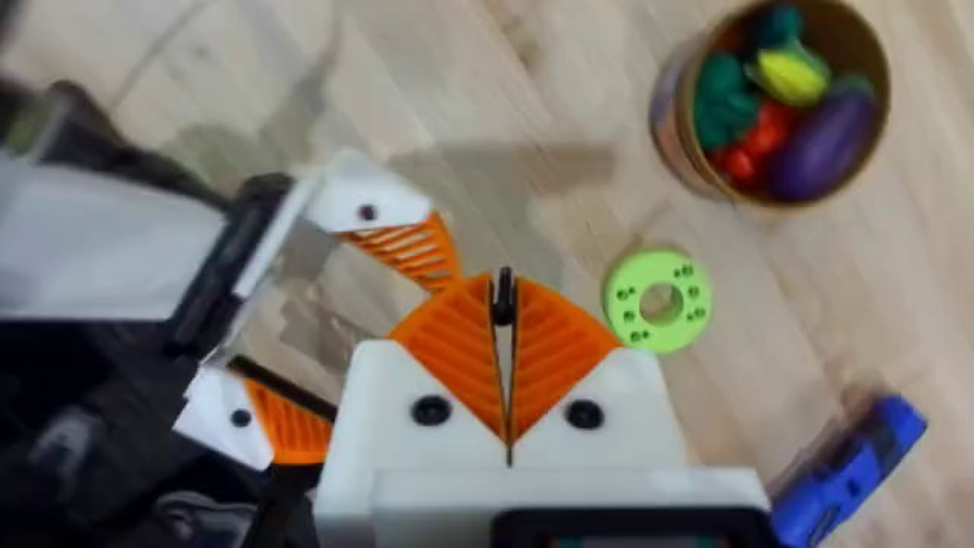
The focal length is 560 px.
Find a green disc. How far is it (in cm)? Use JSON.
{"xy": [661, 334], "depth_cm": 46.6}
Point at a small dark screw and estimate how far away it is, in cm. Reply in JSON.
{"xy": [431, 408], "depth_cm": 14.1}
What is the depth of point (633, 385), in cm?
14.5
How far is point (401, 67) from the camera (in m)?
0.429
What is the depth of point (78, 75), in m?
0.412
